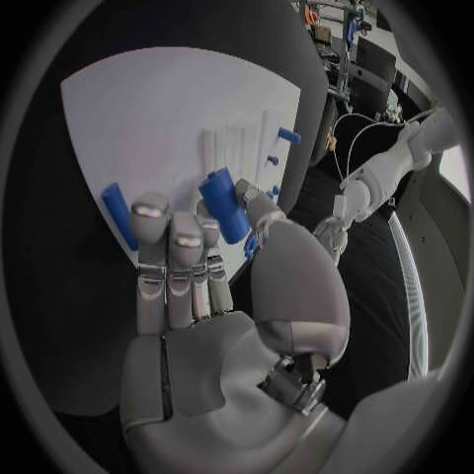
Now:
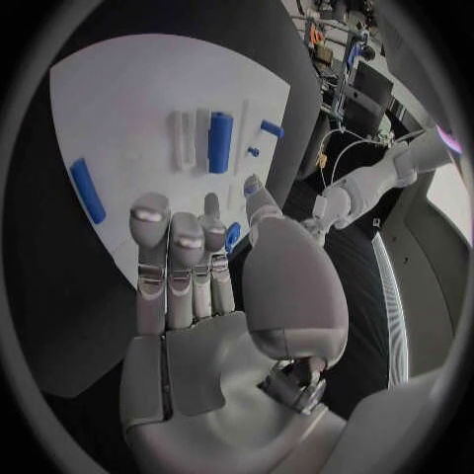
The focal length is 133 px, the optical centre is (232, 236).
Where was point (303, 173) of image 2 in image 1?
[315, 159]
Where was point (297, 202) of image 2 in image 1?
[311, 190]
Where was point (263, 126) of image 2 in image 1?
[280, 135]
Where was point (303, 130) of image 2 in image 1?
[314, 122]
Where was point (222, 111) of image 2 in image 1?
[245, 125]
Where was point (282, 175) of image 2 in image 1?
[298, 170]
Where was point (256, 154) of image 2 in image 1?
[275, 163]
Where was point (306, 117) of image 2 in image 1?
[316, 108]
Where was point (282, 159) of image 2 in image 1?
[297, 155]
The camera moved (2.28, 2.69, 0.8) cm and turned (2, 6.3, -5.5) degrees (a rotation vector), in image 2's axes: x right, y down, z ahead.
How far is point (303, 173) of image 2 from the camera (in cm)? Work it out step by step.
Same point in image 1: (315, 159)
Lens distortion: too large to triangulate
Estimated depth ~ 124.6 cm
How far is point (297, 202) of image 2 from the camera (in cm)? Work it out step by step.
Same point in image 1: (311, 190)
Lens distortion: too large to triangulate
Estimated depth ~ 181.8 cm
